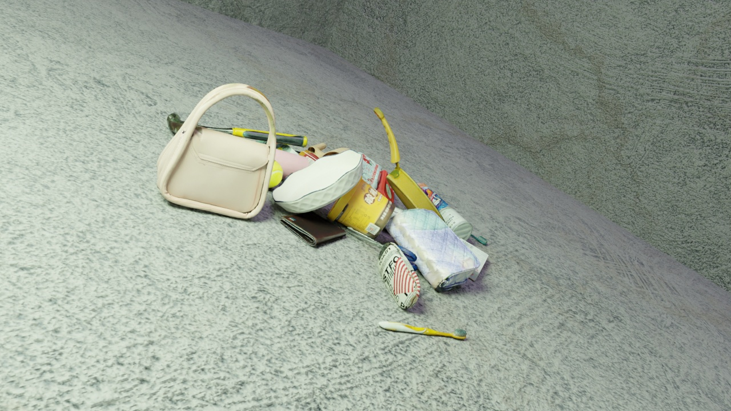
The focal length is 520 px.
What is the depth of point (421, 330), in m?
0.896
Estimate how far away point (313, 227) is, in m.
1.052
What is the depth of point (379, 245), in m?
1.095
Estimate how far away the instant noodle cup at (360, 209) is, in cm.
114.6
